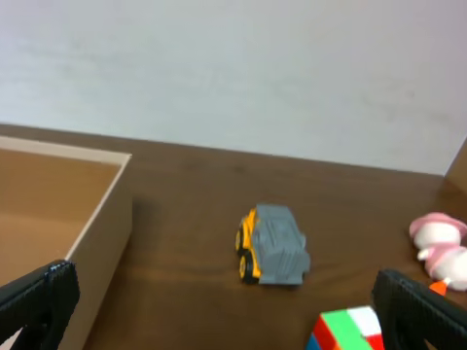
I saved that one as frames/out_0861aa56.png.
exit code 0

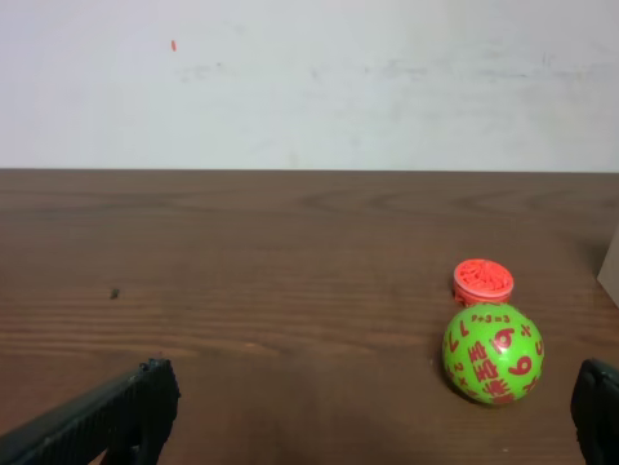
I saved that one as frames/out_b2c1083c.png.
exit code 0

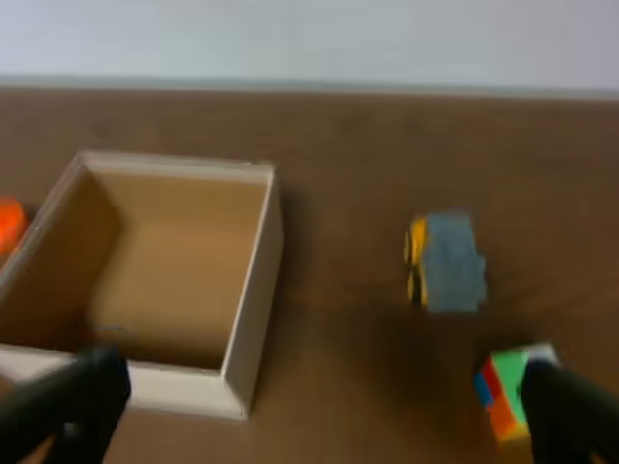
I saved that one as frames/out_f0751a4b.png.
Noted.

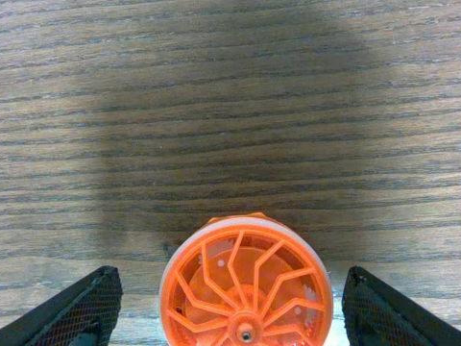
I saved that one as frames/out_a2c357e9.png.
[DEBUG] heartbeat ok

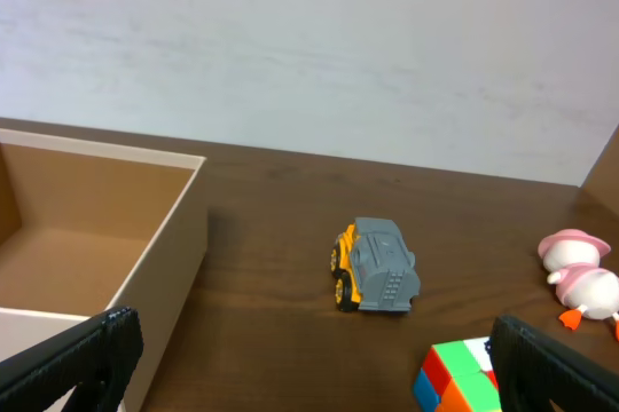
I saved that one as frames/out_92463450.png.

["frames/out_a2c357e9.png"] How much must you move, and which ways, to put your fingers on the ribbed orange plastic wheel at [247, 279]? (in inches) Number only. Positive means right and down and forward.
[+0.3, -0.2, -0.1]
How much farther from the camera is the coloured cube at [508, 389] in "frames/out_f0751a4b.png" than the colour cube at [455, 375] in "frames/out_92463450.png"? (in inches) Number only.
2.8
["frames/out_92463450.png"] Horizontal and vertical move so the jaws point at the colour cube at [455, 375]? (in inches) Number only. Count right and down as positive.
[+3.6, +4.9]
